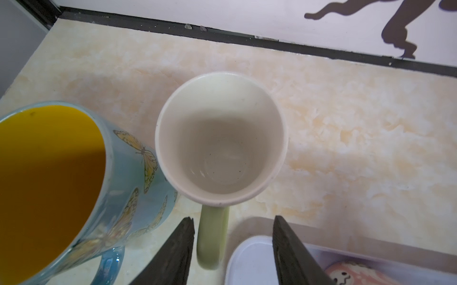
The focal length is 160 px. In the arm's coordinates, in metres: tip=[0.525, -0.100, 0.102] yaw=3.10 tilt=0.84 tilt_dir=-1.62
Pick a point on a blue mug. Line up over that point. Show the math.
Blue mug: pixel (137, 196)
Where the gripper would land: (230, 215)
Error right in the picture ~ -0.056 m
Error up in the picture ~ 0.016 m
Picture right, in the arm's axes = (cos(yaw), sin(yaw)) = (cos(3.10), sin(3.10)) = (-0.999, 0.042)
Picture up, in the arm's axes = (-sin(yaw), cos(yaw)) = (-0.042, -0.999)
Move = error right * picture right + error up * picture up = -0.056 * (-0.999, 0.042) + 0.016 * (-0.042, -0.999) = (0.055, -0.018) m
Goal = tip + move = (0.525, -0.100) + (0.055, -0.018) = (0.580, -0.118) m
Length of the move = sqrt(0.055**2 + (-0.018)**2) = 0.058 m
Lined up to begin with (within 0.02 m)? 0.058 >= 0.02, so no
